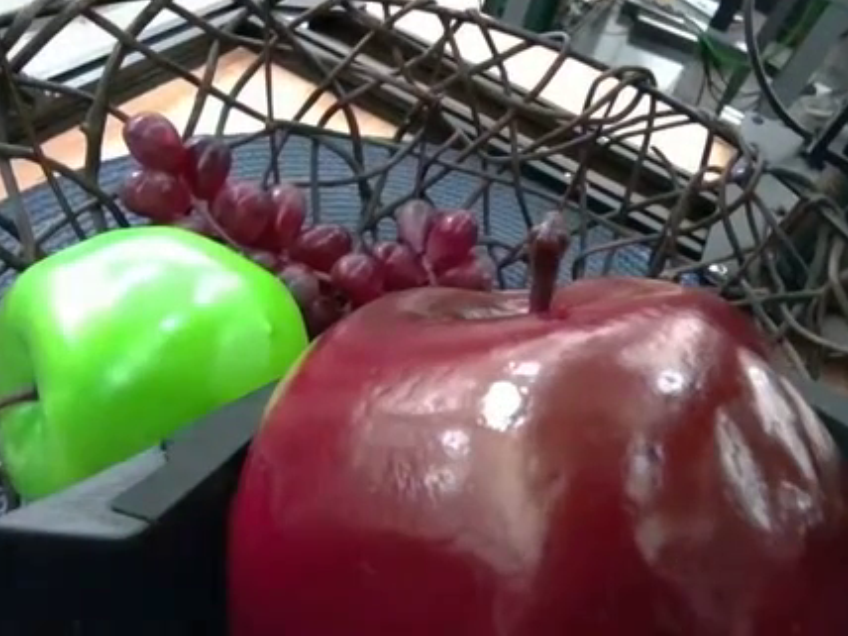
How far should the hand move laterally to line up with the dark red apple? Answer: About 0.5cm to the left.
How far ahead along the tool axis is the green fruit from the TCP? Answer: About 4.3cm.
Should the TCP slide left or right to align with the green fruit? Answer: left
